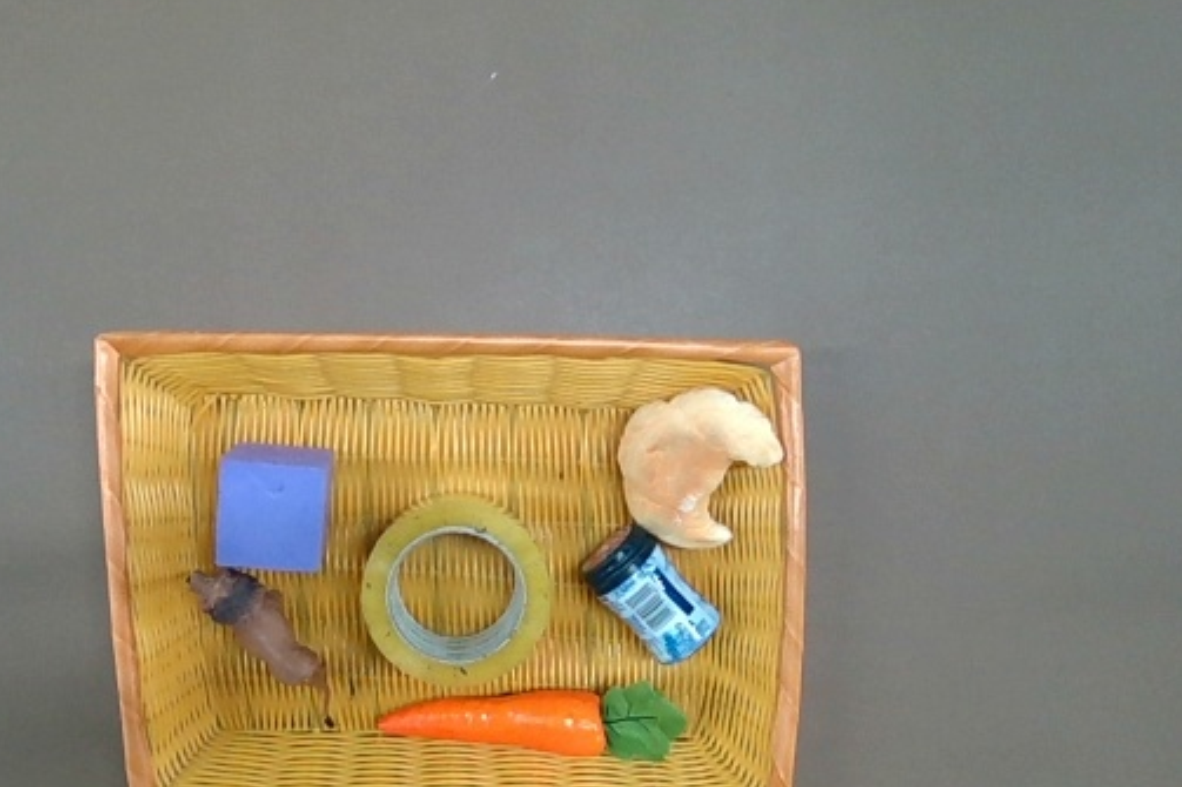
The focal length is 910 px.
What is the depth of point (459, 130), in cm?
54.3
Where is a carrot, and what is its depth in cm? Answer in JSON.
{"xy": [536, 720], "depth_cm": 56.5}
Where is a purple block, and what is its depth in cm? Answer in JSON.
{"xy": [276, 489], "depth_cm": 51.0}
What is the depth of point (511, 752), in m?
0.574
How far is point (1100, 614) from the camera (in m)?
0.578
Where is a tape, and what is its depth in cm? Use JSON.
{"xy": [452, 661], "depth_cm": 54.8}
